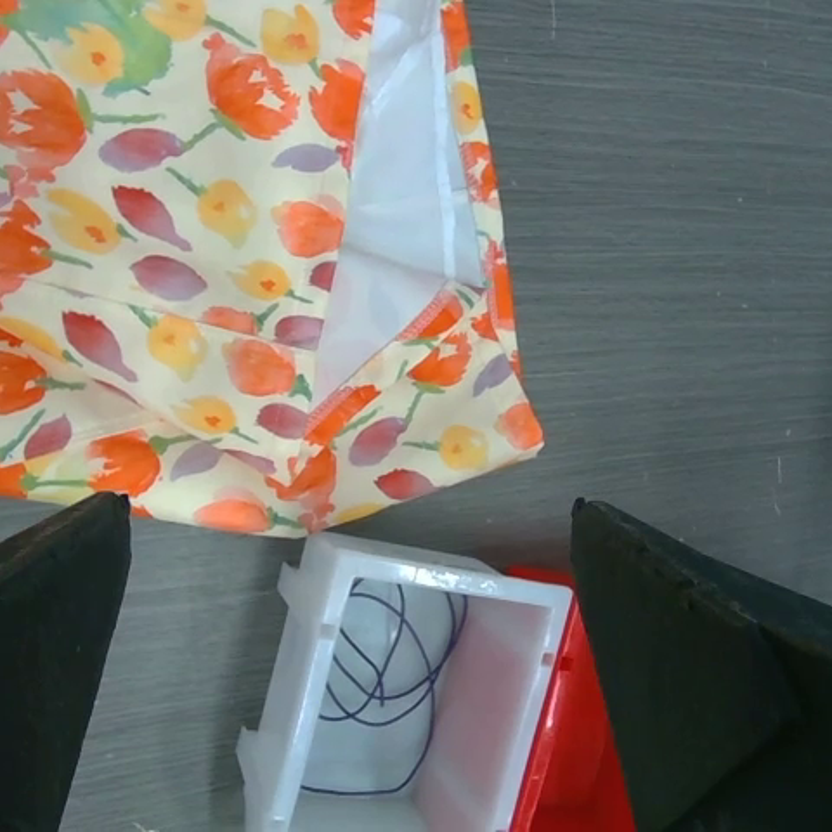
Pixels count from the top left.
Any cloth in view? yes
